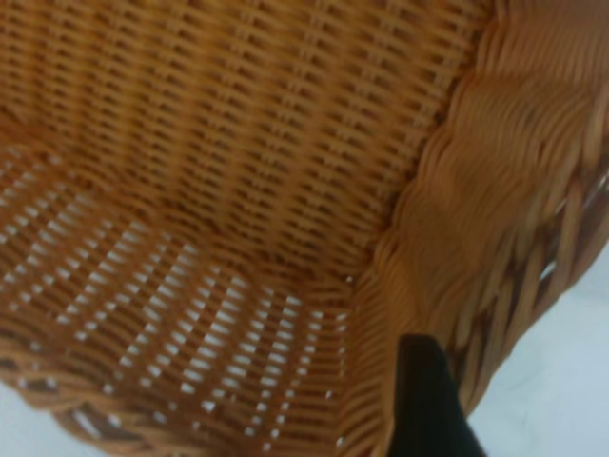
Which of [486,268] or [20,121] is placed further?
[20,121]

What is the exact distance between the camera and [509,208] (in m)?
0.137

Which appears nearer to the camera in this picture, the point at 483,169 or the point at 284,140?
the point at 483,169

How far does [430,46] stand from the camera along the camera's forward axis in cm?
19.2

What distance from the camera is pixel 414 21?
19.2 cm

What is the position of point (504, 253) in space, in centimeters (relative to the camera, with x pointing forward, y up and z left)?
(12.7, -0.5, -4.5)

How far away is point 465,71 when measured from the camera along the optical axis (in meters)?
0.191

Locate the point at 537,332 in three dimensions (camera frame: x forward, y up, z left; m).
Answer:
(0.224, -0.039, -0.091)

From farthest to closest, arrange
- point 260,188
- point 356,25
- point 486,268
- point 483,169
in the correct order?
point 260,188, point 356,25, point 483,169, point 486,268

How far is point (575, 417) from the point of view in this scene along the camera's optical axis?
229 mm

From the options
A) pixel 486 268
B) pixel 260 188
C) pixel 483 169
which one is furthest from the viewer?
pixel 260 188

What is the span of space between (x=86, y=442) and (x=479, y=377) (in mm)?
117

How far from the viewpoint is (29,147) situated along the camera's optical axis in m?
0.236

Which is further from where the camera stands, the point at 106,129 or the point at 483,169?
the point at 106,129

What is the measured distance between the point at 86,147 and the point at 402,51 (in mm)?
130

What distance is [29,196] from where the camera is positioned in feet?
0.730

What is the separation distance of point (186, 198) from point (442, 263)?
0.115 meters

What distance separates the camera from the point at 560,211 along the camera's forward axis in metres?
0.120

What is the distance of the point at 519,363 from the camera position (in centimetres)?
22.9

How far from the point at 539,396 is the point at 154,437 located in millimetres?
150

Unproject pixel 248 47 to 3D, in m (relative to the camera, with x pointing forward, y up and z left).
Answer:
(0.209, 0.067, 0.018)

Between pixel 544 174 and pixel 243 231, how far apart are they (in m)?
0.130

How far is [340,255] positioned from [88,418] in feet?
0.343
